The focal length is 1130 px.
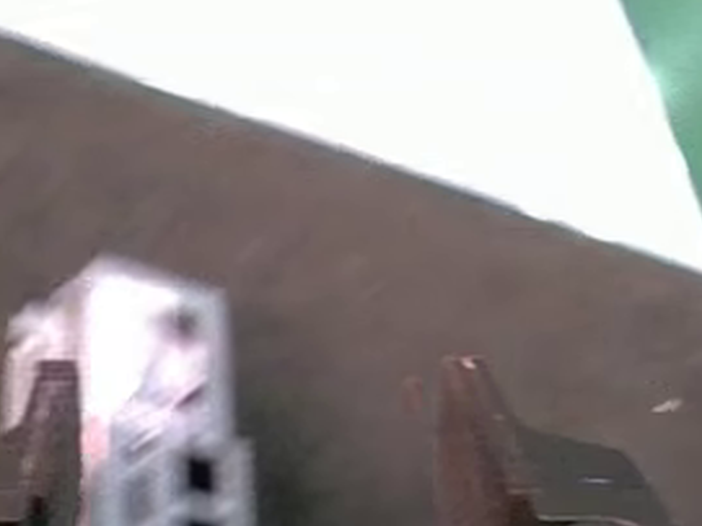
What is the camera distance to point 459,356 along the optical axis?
0.894 ft

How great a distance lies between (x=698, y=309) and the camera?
33.8 centimetres

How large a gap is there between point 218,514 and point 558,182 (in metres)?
0.435

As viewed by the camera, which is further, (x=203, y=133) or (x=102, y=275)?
(x=203, y=133)

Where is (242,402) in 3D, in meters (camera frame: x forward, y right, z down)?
(0.229, -0.023, 0.029)

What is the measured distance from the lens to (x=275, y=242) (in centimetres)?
25.8

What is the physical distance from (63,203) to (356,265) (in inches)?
2.88

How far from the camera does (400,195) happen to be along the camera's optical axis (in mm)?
294

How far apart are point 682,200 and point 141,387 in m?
0.506

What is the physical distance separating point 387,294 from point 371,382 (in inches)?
1.03

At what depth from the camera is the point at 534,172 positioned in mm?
584

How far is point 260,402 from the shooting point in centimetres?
23.1

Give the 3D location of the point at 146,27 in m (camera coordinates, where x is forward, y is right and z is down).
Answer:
(0.483, -0.088, -0.099)

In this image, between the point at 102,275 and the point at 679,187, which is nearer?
the point at 102,275

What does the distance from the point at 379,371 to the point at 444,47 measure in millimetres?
373

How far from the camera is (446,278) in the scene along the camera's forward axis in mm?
285

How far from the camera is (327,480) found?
0.755ft

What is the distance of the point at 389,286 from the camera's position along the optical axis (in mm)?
272

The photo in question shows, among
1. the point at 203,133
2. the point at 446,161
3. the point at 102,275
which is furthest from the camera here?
the point at 446,161

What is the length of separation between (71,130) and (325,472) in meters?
0.091

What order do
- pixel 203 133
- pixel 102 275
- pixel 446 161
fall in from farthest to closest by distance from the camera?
1. pixel 446 161
2. pixel 203 133
3. pixel 102 275

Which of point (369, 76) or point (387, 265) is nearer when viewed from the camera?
point (387, 265)

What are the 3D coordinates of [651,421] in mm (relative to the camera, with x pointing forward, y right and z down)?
(299, 76, 41)
